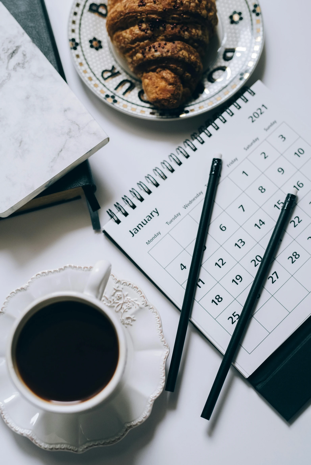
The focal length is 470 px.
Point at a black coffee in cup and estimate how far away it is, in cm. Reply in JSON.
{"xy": [66, 352], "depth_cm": 32.0}
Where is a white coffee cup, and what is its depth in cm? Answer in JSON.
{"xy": [87, 299], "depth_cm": 30.3}
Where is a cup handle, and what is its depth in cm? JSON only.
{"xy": [98, 279], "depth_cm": 30.9}
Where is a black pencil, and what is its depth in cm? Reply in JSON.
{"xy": [193, 273], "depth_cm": 38.5}
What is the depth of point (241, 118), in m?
0.42
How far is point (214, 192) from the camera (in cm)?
40.4
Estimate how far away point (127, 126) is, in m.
0.43
